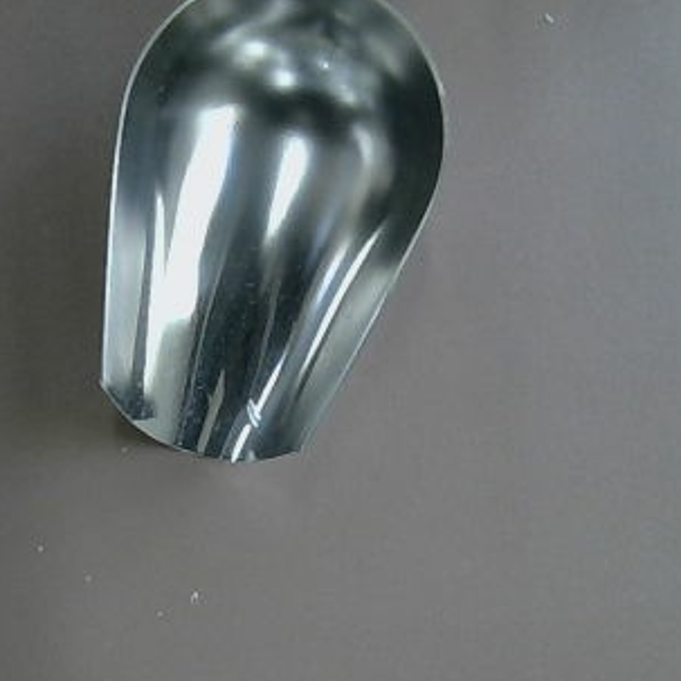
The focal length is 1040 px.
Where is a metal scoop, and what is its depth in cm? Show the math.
Location: (282, 120)
Edge pixels: (115, 177), (420, 217)
Apparent size = sqrt((420 - 115)**2 + (217 - 177)**2) = 308 px
True size ~ 9.3 cm
Distance = focal length * true size / apparent size = 1040 * 9.3 / 308 = 31.4 cm
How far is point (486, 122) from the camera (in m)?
0.35
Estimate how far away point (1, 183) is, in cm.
34.2
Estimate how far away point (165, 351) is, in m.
0.33
